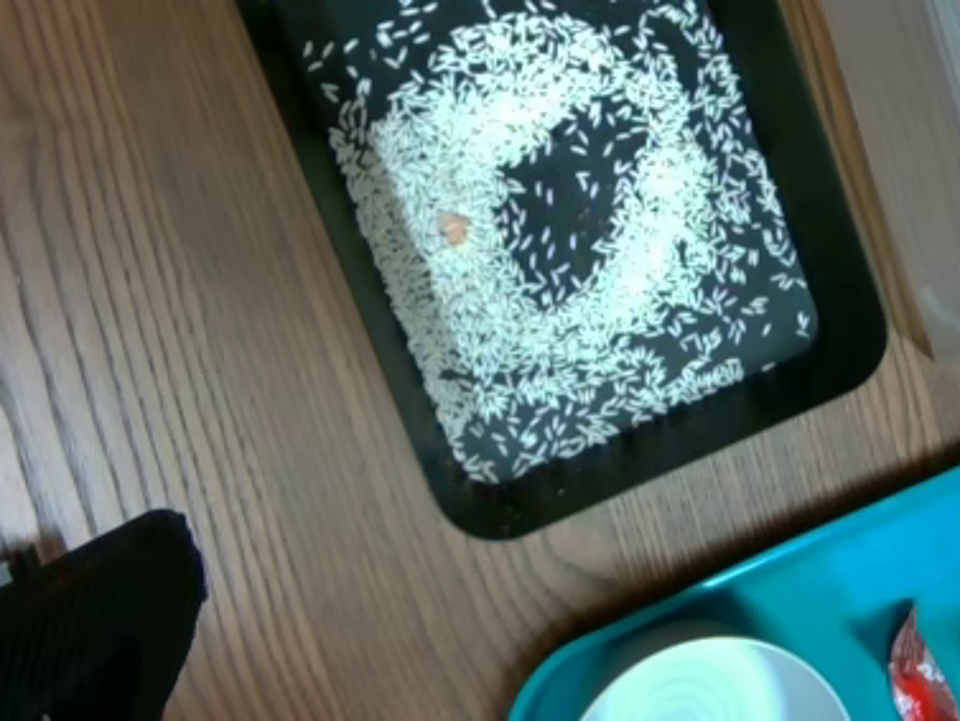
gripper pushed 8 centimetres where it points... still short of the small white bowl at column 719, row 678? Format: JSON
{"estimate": true}
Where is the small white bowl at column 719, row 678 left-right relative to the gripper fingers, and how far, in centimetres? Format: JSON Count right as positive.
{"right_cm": 5.5}
